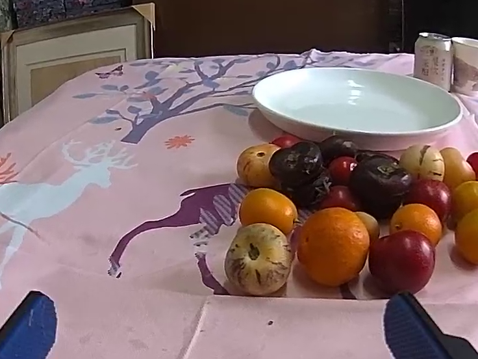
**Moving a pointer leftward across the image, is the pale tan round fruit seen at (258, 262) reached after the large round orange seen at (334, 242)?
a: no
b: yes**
b

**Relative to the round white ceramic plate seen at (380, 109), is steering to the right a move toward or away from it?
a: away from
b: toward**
b

